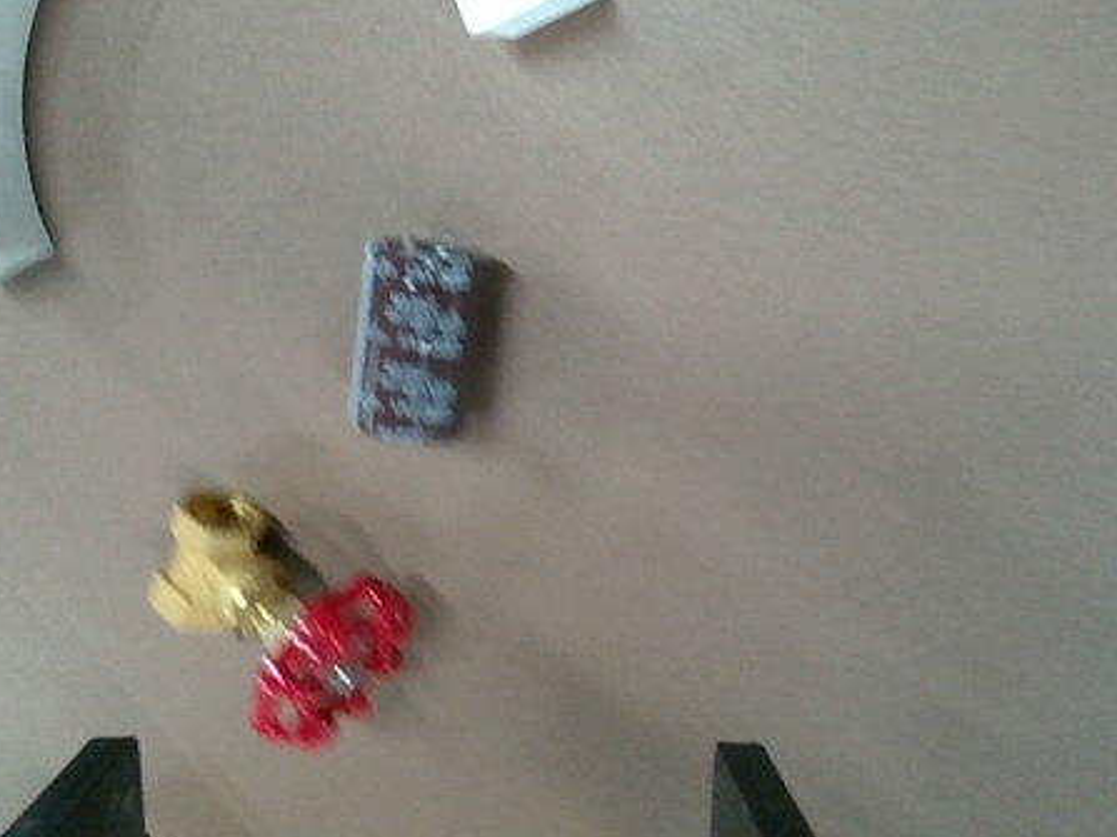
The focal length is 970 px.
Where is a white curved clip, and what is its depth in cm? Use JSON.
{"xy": [3, 41], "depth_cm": 26.4}
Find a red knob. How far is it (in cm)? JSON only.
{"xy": [333, 660], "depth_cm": 24.3}
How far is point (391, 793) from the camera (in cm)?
29.6
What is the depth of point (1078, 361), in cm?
21.2
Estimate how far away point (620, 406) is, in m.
0.246
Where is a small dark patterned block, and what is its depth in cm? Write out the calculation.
Location: (418, 341)
Edge pixels: (402, 440), (425, 244)
Size in the image = √((425 − 402)² + (440 − 244)²) = 197 px
Real size ≈ 4.7 cm
Distance from the camera = focal length × real size / size in the image = 970 × 4.7 / 197 = 23.1 cm
